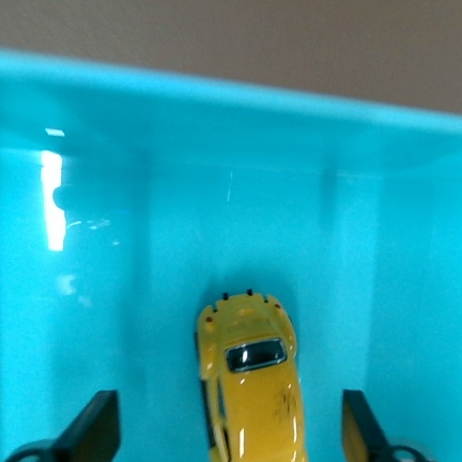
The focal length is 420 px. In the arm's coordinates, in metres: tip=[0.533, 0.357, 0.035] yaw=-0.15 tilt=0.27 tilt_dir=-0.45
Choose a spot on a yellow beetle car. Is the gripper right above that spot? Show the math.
Yellow beetle car: at (250, 404)
Going straight down, the gripper lands at: (230, 401)
Gap right in the picture ≈ 0.006 m
Gap up in the picture ≈ 0.002 m
Picture right, in the arm's axes = (cos(yaw), sin(yaw)) = (cos(-0.15), sin(-0.15)) = (0.989, -0.149)
Picture up, in the arm's axes = (-sin(yaw), cos(yaw)) = (0.149, 0.989)
Move = gap right * picture right + gap up * picture up = 0.006 * (0.989, -0.149) + 0.002 * (0.149, 0.989) = (0.006, 0.001) m
Goal = tip + move = (0.533, 0.357) + (0.006, 0.001) = (0.539, 0.358) m
Distance to move = sqrt(0.006^2 + 0.001^2) = 0.006 m
Lined up (within 0.02 m)? 0.006 < 0.02, so yes
